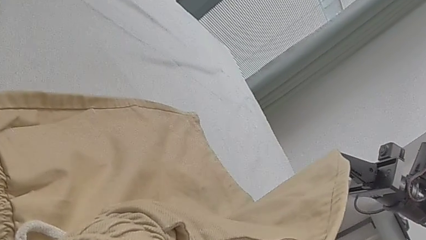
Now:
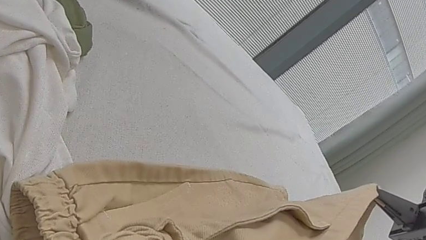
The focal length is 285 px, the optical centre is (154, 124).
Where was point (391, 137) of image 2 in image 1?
[315, 69]
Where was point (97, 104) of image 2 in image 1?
[5, 49]
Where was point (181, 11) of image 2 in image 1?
out of view
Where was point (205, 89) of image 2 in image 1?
[114, 29]
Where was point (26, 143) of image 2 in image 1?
out of view
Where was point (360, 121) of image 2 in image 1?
[285, 56]
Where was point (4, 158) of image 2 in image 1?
out of view
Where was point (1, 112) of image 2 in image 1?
out of view
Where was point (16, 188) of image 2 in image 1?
out of view
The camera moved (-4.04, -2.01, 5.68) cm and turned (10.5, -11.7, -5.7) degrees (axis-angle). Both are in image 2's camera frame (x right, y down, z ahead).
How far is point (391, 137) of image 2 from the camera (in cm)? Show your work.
Match in image 1: (315, 69)
Lens distortion: too large to triangulate
Depth ≈ 155.2 cm
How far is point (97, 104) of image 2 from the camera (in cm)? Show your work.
Match in image 1: (5, 49)
Lens distortion: too large to triangulate
Depth ≈ 26.5 cm
